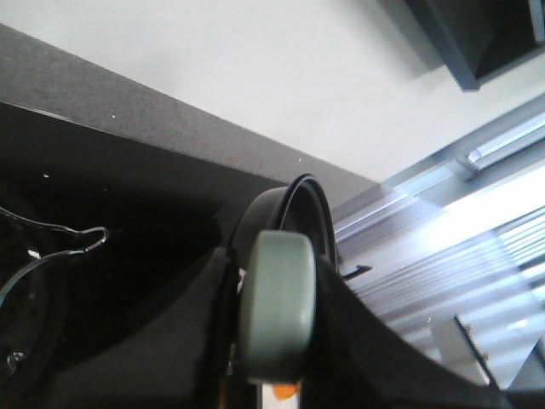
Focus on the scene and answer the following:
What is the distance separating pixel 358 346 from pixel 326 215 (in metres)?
0.208

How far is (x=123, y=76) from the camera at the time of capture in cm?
52.1

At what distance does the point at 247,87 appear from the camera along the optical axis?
61.5 centimetres

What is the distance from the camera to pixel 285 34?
540 mm

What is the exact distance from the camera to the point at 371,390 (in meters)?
0.060

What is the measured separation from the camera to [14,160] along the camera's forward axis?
0.347m

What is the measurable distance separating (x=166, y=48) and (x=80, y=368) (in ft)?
1.613

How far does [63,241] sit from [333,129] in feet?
1.874

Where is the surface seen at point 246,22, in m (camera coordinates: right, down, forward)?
(-0.032, -0.195, 0.502)

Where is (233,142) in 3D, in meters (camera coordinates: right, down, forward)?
(-0.063, -0.068, 0.659)

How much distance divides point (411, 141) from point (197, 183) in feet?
2.045

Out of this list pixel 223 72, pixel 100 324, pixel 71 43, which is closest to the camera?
pixel 100 324

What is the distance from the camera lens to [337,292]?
0.098 metres

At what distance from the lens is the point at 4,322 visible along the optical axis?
0.888 feet

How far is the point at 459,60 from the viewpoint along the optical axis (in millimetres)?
601

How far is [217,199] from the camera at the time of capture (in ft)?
1.781

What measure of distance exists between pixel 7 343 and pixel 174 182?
255 mm

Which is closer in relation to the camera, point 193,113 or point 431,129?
point 193,113

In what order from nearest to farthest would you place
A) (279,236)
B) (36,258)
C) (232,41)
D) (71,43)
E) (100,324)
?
(279,236), (36,258), (100,324), (71,43), (232,41)

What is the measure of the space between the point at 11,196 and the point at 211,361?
31.3 cm

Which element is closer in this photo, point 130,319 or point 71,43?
point 130,319

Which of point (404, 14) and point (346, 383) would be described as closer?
point (346, 383)

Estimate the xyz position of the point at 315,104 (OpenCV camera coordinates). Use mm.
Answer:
(72, -139, 713)
